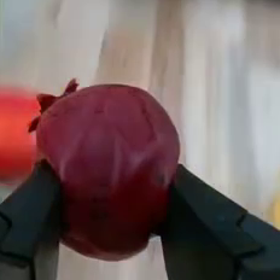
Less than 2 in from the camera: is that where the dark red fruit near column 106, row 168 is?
Nope.
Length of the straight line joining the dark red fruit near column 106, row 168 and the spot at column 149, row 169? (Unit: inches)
0.4
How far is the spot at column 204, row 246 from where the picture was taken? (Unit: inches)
3.0
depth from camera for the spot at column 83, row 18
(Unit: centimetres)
34.5
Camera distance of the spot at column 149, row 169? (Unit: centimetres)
9.6
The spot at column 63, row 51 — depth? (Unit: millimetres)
319
